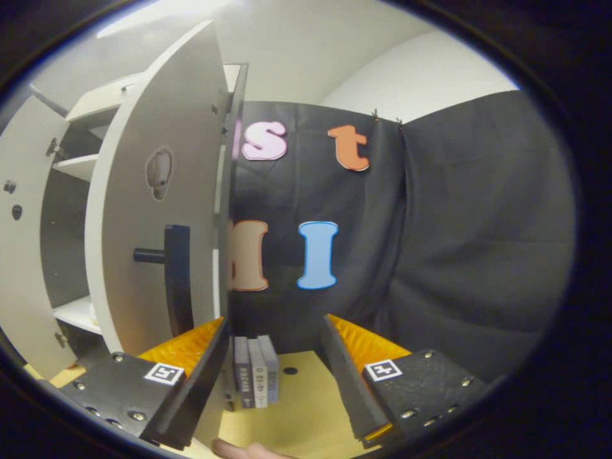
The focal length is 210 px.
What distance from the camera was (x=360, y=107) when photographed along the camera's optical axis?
4.554 feet

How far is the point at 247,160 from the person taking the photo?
2.535ft

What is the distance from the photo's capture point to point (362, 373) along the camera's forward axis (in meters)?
0.07

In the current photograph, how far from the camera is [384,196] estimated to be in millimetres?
930

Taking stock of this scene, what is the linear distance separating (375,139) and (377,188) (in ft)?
1.02

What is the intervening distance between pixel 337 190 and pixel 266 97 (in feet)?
6.15

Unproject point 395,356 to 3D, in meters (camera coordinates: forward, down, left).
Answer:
(0.078, 0.072, -0.049)

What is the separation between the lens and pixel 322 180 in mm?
867

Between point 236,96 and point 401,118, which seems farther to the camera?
point 401,118

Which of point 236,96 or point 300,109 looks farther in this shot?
point 300,109

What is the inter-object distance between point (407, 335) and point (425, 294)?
0.839 feet

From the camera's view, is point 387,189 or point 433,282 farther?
point 387,189

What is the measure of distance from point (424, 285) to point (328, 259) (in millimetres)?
489

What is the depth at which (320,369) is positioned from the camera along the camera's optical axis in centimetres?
68.5

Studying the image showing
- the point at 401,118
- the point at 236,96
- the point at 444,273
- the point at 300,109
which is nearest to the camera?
the point at 236,96

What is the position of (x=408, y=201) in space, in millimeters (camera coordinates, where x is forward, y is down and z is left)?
(962, -162, -540)

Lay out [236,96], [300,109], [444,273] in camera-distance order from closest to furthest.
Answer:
1. [236,96]
2. [444,273]
3. [300,109]

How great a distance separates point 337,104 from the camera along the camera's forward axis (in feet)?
5.56

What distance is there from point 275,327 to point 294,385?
321mm

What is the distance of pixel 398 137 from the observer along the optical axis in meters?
0.98

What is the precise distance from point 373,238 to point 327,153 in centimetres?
48.0

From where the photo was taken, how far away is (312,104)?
887mm

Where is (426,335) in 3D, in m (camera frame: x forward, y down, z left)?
(0.709, 0.539, -0.591)
